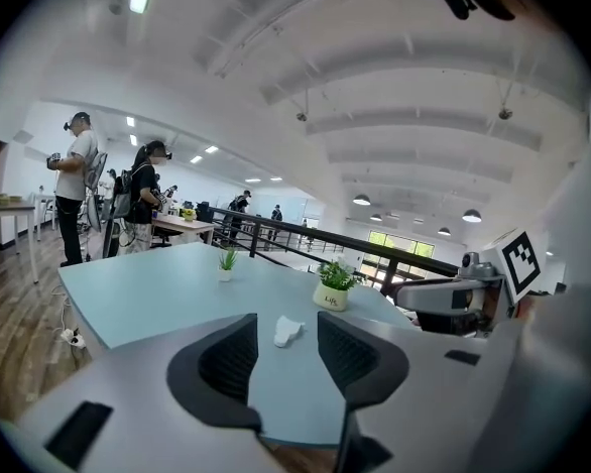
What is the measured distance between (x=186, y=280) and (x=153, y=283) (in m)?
0.105

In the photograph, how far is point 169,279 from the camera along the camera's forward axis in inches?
15.67

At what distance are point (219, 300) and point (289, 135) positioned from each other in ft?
13.535

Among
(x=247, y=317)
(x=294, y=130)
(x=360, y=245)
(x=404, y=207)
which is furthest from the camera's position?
(x=404, y=207)

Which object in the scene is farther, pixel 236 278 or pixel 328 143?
pixel 328 143

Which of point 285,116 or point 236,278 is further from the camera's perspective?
point 285,116

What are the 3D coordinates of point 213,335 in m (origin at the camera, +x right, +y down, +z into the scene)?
(-0.041, 0.050, 0.062)

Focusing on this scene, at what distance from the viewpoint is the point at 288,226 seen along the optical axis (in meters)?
1.404

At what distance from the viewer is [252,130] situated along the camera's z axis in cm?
270.6

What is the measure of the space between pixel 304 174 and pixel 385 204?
3.597m

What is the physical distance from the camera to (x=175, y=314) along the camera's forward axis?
0.903 feet

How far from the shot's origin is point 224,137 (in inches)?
92.12

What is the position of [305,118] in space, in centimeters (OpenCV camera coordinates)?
(18.1, -206.3, 229.2)

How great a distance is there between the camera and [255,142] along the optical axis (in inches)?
112.26

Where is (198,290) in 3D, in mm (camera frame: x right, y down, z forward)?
(-297, 166, 401)

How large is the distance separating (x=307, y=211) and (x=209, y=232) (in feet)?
12.855

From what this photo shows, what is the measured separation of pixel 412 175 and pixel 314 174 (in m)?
3.076

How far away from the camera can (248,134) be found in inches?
105.24

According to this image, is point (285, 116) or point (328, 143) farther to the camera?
point (328, 143)

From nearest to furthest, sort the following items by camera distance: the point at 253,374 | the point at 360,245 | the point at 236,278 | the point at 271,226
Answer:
the point at 253,374 < the point at 236,278 < the point at 360,245 < the point at 271,226

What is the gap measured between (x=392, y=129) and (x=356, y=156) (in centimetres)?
141.1

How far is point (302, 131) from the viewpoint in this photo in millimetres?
3596

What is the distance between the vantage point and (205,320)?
0.968ft
